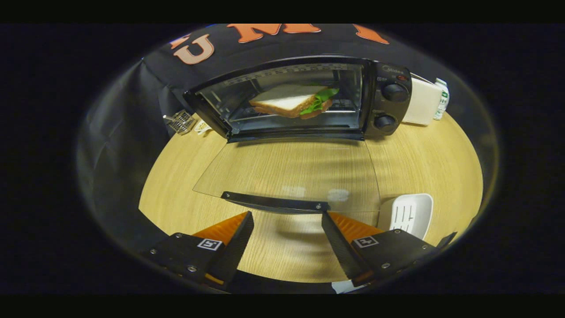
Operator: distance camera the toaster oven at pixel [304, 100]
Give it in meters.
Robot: about 0.195 m
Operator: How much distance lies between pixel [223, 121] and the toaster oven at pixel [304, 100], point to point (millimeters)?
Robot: about 183 mm
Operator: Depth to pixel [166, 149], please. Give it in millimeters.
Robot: about 491 mm
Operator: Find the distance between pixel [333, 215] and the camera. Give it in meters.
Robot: about 0.131 m
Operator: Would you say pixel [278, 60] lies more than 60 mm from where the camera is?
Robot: yes
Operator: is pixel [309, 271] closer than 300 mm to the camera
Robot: yes
